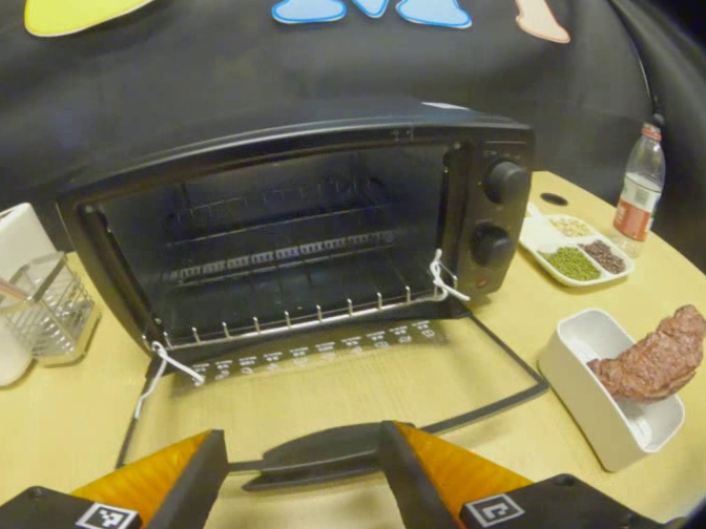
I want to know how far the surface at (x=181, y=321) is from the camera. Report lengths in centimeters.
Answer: 27.1 cm.
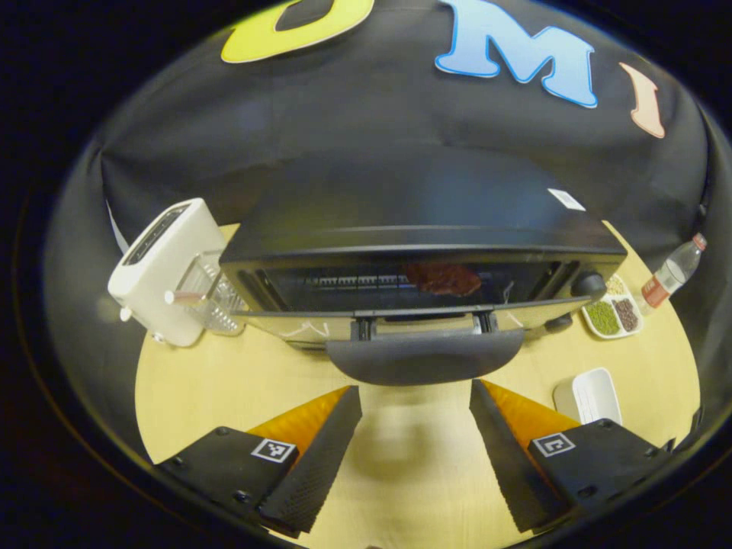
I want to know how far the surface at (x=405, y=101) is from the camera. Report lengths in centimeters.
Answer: 32.7 cm.
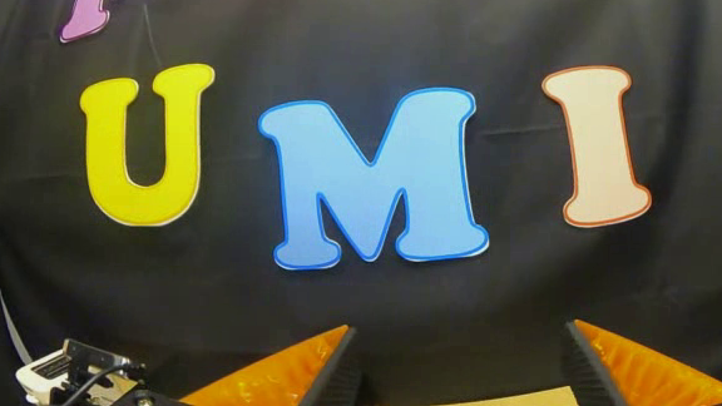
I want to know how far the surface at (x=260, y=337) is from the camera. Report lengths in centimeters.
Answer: 65.6 cm.
